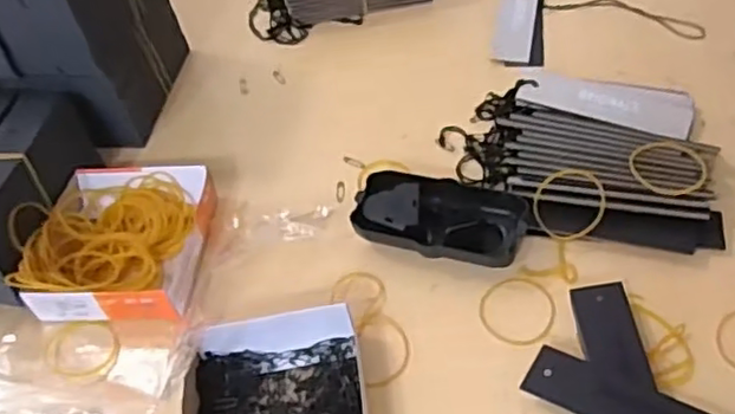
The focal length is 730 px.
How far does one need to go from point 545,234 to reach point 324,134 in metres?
0.199

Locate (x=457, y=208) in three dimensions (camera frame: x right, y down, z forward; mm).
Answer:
(60, 1, 482)

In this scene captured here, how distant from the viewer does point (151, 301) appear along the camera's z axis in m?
0.461

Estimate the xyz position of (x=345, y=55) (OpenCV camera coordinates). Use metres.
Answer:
(-0.018, -0.130, 0.641)

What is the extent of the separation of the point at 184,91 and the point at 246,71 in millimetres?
54

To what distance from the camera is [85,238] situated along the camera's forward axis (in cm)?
50.6

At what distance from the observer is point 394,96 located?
595 millimetres

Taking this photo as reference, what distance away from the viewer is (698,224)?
45.1 cm

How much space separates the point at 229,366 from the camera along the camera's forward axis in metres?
0.435

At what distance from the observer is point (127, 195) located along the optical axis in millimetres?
526

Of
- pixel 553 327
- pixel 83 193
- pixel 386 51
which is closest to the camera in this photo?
pixel 553 327

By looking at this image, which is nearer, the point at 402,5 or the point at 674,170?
the point at 674,170

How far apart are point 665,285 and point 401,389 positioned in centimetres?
17.3

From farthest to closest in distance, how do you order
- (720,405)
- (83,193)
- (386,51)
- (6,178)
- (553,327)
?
(386,51) > (83,193) > (6,178) > (553,327) > (720,405)

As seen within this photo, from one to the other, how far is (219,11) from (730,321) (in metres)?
0.506

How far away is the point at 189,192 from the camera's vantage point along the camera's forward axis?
51.8cm

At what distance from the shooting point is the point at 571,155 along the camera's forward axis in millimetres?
488

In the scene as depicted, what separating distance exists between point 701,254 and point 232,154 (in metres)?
0.343

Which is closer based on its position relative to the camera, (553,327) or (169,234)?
(553,327)

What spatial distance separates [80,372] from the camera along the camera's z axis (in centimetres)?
45.8

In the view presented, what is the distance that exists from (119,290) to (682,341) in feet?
1.142

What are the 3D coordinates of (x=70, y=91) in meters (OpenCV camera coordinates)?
(-0.210, -0.081, 0.540)
